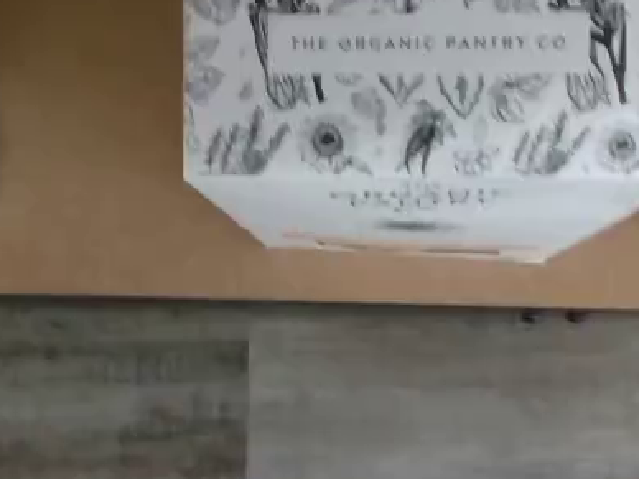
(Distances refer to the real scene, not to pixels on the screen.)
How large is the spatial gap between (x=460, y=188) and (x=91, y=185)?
222 mm

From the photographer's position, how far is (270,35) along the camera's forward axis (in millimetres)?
241

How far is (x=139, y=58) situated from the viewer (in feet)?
1.43

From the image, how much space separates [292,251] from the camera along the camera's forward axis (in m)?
0.42

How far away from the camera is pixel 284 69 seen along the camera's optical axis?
0.24m

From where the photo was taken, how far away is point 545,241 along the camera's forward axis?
339mm

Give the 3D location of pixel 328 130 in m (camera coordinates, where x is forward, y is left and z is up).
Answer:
(0.239, -0.002, 0.026)

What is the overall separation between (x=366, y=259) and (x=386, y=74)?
7.21 inches

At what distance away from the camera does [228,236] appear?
0.42m

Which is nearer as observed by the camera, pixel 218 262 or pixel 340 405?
pixel 218 262

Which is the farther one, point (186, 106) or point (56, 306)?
point (56, 306)

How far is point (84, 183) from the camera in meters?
0.43

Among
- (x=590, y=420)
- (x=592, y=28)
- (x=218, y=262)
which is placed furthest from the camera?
(x=590, y=420)

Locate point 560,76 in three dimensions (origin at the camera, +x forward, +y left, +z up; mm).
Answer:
(233, -57, 39)

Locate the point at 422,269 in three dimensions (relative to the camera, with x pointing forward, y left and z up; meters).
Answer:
(0.414, -0.043, -0.012)

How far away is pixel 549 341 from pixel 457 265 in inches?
3.85

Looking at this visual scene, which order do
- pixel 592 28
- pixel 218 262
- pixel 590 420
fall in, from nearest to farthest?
1. pixel 592 28
2. pixel 218 262
3. pixel 590 420

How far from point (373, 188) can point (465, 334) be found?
0.25 m

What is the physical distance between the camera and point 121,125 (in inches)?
17.00

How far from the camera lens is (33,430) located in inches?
19.42

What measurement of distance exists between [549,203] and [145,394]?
28.1 cm

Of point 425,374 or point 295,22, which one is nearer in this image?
point 295,22

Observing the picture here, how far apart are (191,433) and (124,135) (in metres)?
0.15
